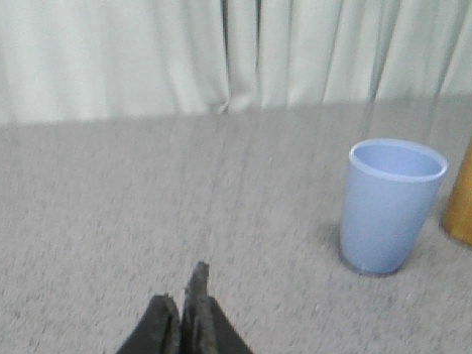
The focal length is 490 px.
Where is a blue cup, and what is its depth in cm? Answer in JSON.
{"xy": [392, 221], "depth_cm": 41.9}
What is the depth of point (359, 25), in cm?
83.4
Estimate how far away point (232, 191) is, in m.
0.60
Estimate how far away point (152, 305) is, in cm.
11.5
